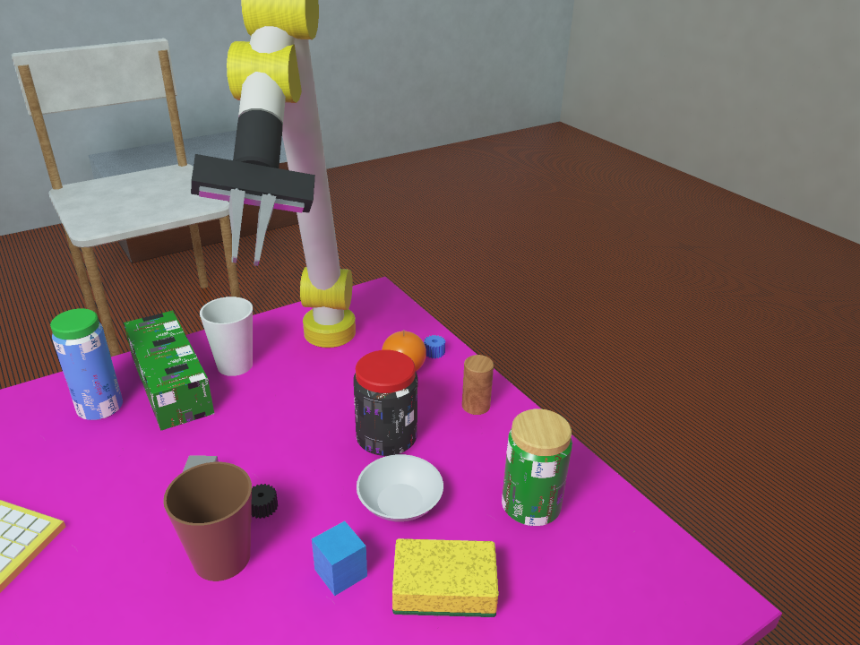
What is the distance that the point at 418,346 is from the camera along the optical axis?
108.7cm

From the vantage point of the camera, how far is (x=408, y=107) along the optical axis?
367.0 cm

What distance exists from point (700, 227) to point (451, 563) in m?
2.668

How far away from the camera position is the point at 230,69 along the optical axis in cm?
81.2

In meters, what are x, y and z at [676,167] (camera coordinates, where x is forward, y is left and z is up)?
(3.667, -1.262, 0.790)

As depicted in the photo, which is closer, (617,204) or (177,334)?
(177,334)

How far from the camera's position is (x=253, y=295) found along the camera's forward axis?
2.556 m

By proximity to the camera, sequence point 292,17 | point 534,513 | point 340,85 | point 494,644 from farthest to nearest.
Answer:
1. point 340,85
2. point 534,513
3. point 292,17
4. point 494,644

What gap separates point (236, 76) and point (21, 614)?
0.627 meters

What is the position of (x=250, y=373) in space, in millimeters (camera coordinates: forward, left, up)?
(1111, 278, -78)

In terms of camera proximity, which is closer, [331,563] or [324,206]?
[331,563]

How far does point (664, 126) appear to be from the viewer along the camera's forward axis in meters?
3.660

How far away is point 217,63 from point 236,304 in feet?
7.558

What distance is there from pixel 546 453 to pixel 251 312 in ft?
1.654

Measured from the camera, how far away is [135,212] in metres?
2.036

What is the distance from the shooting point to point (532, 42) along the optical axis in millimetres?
3906

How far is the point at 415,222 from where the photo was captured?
308.2 cm
